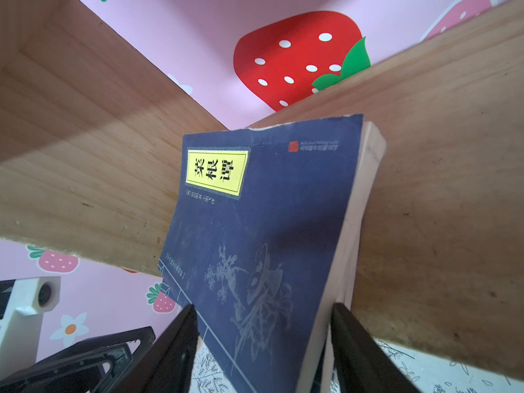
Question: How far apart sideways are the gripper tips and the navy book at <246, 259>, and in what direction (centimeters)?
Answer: 1.1 cm to the left

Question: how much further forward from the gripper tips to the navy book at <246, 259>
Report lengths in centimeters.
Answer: 3.9 cm

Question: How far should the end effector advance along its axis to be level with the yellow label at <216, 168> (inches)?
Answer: 4.2 in

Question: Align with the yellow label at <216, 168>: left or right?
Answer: Left

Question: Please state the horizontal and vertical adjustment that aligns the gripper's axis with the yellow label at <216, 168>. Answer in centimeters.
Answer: 4.1 cm to the left; 2.4 cm up

